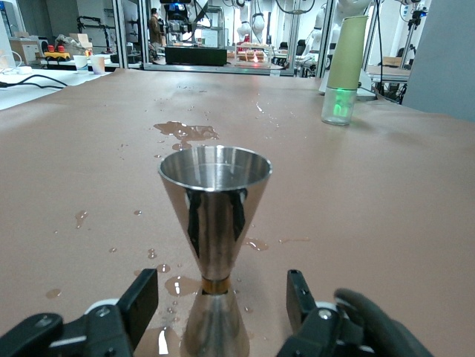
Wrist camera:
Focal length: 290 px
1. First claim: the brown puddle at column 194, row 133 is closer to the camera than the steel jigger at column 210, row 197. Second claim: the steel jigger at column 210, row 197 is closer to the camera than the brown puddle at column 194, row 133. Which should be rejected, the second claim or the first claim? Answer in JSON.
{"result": "the first claim"}
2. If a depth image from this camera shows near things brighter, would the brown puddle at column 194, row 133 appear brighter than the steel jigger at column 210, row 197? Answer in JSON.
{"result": "no"}
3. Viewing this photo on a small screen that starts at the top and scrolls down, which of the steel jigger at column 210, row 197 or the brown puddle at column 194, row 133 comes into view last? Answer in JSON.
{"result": "the steel jigger"}
